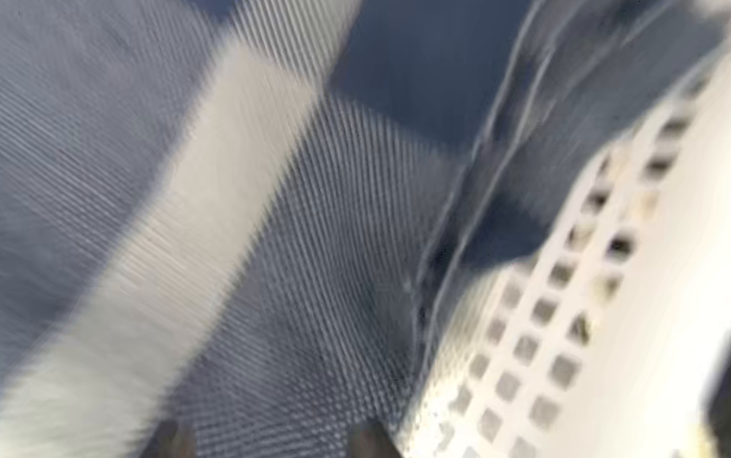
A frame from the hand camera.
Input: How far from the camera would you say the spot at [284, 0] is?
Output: 6.2 inches
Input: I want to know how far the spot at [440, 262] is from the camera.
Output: 6.6 inches
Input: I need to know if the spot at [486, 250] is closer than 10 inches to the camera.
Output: yes
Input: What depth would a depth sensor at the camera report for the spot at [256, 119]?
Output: 6.2 inches
